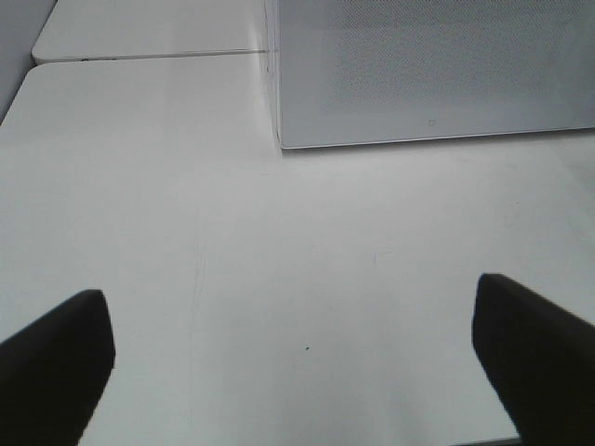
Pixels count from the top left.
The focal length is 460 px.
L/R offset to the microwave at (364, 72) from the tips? Right by 73 millimetres.
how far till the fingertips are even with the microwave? 362 millimetres.
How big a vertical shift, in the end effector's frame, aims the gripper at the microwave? Up by 32 millimetres.
